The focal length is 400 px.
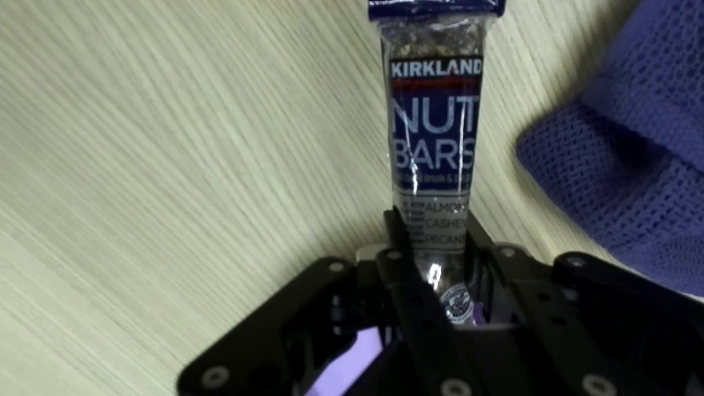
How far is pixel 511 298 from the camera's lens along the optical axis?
3.99 inches

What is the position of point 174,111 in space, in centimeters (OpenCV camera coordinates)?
(-9.8, -4.4, 21.8)

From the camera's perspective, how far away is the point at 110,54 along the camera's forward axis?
20.6 cm

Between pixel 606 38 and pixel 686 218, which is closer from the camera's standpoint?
pixel 686 218

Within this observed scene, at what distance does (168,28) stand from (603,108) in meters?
0.216

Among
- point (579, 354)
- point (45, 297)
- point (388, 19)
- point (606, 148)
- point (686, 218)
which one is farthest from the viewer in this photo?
point (45, 297)

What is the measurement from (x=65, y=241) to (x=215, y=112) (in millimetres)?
129

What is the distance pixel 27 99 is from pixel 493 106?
0.250m

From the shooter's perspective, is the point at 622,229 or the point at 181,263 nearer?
the point at 622,229

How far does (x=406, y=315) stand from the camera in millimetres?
90

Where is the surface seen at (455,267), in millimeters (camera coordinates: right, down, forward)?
(37, 28, 150)

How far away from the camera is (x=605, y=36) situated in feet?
0.677

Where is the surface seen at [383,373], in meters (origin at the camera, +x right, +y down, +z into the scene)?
(0.006, 0.036, 0.080)

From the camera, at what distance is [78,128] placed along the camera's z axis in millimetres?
221

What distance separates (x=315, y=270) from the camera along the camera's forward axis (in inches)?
4.68

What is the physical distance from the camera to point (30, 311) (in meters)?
0.267

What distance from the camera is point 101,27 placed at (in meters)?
0.201

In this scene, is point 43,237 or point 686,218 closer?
point 686,218

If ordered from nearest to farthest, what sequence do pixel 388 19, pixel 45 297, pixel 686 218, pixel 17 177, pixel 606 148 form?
pixel 388 19 → pixel 686 218 → pixel 606 148 → pixel 17 177 → pixel 45 297

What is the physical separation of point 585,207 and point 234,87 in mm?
188

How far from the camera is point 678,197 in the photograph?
0.174m

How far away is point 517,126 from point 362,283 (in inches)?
5.88

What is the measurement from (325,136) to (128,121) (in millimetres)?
108
